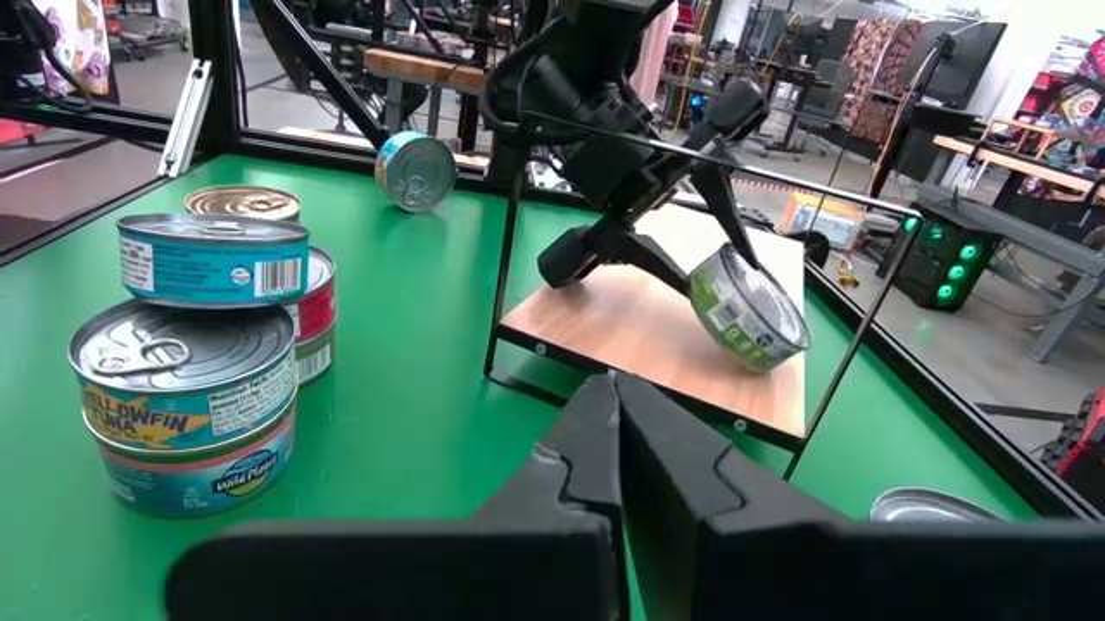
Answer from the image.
The estimated width of the blue-labelled can at 416,164 is 90mm.
A string stretched from the silver can at 254,200 to the tin at 185,371 would measure 295mm.
Of the silver can at 254,200 and the tin at 185,371, the one nearer the lens is the tin.
Along the camera's viewing axis, the blue-labelled can at 416,164 is 617mm out.
